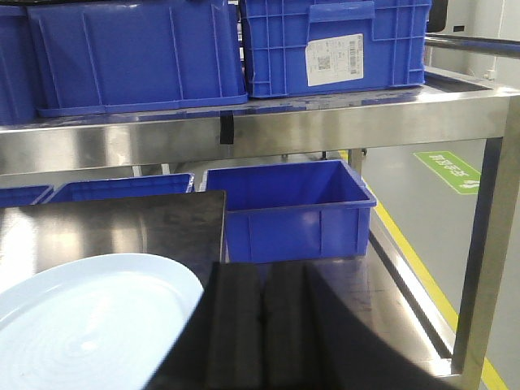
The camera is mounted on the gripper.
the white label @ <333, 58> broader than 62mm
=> Yes
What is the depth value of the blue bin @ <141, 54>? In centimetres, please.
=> Approximately 66.5cm
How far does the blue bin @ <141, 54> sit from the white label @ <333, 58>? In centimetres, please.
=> Approximately 31.9cm
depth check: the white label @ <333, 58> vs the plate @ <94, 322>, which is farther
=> The white label
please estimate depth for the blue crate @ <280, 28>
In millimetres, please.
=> Approximately 668mm
